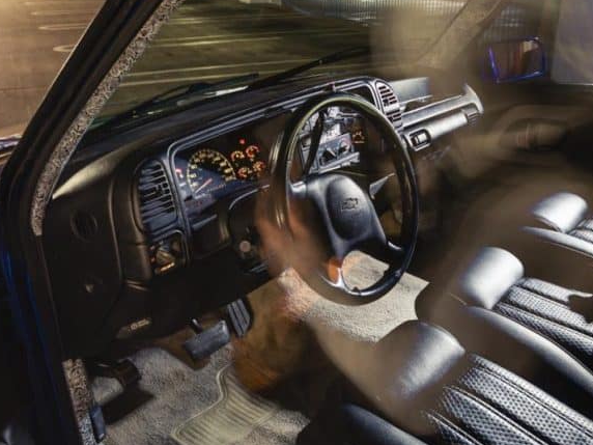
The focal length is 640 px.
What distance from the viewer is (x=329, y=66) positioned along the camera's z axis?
2891 mm

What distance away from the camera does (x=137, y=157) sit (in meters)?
1.80

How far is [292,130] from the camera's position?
1765 mm

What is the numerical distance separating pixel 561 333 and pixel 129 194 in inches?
54.8

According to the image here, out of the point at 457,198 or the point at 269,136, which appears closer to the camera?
the point at 269,136

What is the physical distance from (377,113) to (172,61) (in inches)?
317

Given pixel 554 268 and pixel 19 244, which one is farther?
pixel 554 268

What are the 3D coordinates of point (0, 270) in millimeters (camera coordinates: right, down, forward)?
(-612, 98, 1303)

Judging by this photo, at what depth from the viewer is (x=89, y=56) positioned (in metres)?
1.02

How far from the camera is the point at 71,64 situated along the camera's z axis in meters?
1.05

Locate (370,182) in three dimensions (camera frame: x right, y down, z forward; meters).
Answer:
(0.31, -0.17, 2.72)

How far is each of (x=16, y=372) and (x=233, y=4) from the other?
18634mm

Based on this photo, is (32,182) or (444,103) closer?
(32,182)

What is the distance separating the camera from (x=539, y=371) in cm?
183

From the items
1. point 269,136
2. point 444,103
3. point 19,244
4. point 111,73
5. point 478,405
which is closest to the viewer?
point 111,73

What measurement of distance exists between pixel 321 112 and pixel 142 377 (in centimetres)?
126

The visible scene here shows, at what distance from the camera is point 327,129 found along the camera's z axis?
2.45 meters

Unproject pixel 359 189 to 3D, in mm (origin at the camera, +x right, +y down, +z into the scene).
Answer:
(203, -107, 2108)

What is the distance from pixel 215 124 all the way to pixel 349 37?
9990mm

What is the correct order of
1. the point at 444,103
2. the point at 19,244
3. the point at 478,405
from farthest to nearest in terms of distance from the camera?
the point at 444,103, the point at 478,405, the point at 19,244

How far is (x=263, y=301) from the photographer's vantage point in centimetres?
282

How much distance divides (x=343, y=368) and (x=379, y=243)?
0.51 meters

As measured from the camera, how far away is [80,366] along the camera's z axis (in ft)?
5.41
